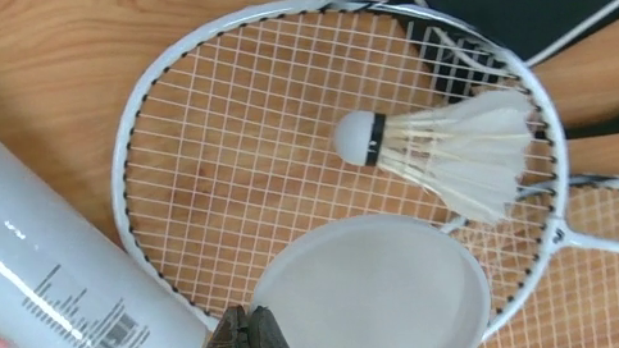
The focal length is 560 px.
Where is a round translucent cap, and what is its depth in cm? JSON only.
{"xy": [373, 287], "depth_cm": 14.3}
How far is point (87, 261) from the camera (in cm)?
23.6
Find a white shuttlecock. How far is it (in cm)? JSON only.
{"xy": [453, 146], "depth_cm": 24.8}
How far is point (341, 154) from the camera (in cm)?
27.5
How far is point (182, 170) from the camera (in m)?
0.292
